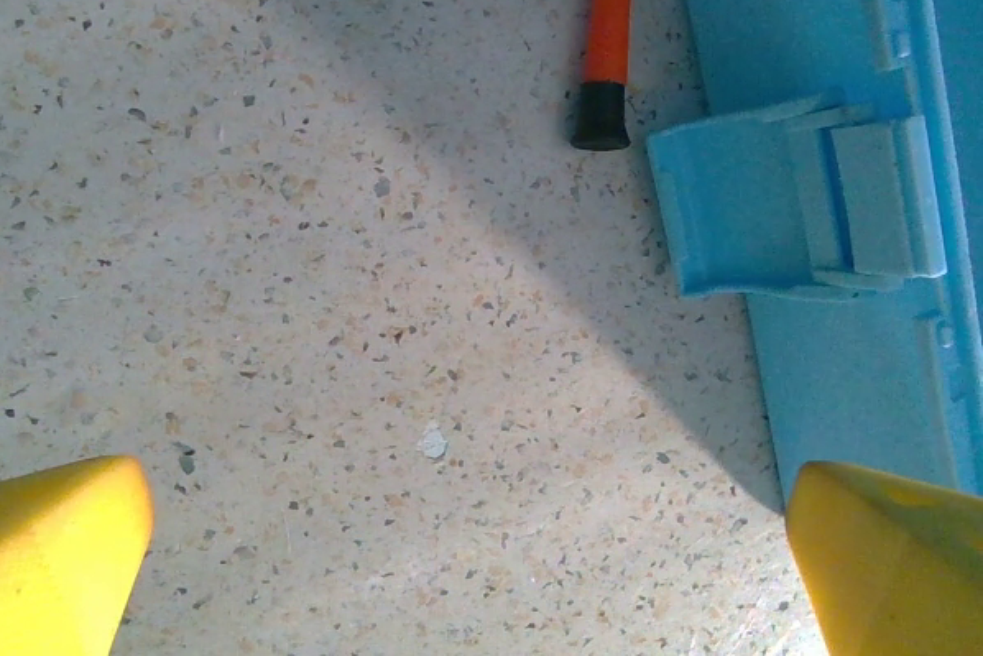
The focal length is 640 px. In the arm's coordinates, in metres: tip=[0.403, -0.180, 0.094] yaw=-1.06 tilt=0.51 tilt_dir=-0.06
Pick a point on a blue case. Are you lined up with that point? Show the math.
Blue case: at (786, 32)
Where the gripper would land: (379, 374)
Offset right in the picture ~ 0.086 m
Offset up in the picture ~ 0.085 m
Picture right, in the arm's axes = (cos(yaw), sin(yaw)) = (cos(-1.06), sin(-1.06)) = (0.489, -0.872)
Picture up, in the arm's axes = (-sin(yaw), cos(yaw)) = (0.872, 0.489)
Move = offset right * picture right + offset up * picture up = 0.086 * (0.489, -0.872) + 0.085 * (0.872, 0.489) = (0.116, -0.033) m
Goal = tip + move = (0.403, -0.180) + (0.116, -0.033) = (0.519, -0.213) m
Distance to move = sqrt(0.116**2 + (-0.033)**2) = 0.121 m
Lined up (within 0.02 m)? 0.121 >= 0.02, so no
